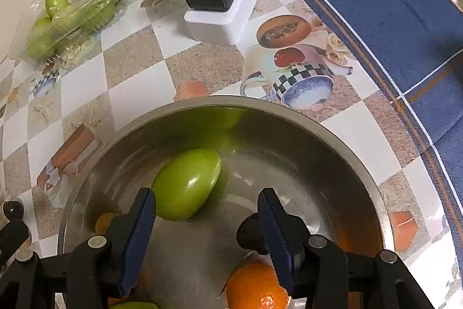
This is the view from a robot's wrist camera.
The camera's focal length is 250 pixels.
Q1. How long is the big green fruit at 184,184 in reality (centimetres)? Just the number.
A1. 5.3

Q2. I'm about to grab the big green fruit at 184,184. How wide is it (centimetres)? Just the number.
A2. 3.5

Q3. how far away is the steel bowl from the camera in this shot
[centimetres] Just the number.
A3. 16.5

